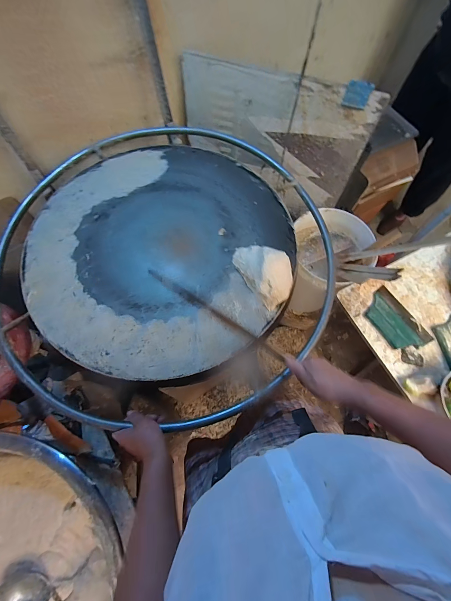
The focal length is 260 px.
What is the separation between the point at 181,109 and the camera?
2.956 ft

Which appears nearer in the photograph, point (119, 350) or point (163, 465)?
point (163, 465)

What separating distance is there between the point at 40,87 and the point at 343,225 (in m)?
0.98

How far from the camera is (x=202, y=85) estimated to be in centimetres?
80.8

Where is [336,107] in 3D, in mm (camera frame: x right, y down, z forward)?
(320, -561, 759)

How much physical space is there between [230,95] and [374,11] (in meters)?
0.77

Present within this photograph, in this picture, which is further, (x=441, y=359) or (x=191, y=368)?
(x=441, y=359)

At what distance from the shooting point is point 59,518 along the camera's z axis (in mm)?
554

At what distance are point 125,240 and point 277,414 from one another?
1.751 ft

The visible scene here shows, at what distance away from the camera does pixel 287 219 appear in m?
0.66

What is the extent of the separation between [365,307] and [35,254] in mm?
872

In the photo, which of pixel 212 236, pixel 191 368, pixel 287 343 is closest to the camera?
pixel 191 368

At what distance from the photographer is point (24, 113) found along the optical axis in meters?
0.69

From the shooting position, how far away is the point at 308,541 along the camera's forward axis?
19.6 centimetres

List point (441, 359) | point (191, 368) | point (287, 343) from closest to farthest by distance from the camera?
point (191, 368)
point (441, 359)
point (287, 343)

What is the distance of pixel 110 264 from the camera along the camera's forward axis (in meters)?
0.60

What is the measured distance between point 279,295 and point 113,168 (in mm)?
572

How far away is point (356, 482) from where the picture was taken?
0.22 meters

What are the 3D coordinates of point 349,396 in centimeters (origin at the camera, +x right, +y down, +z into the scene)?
(19.6, 15.1, 41.3)

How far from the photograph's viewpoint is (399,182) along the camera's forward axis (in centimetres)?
125.6

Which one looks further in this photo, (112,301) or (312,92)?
(312,92)

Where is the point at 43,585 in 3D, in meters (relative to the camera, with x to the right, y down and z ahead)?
(-0.366, 0.574, 0.526)

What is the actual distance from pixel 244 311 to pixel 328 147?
0.67 metres
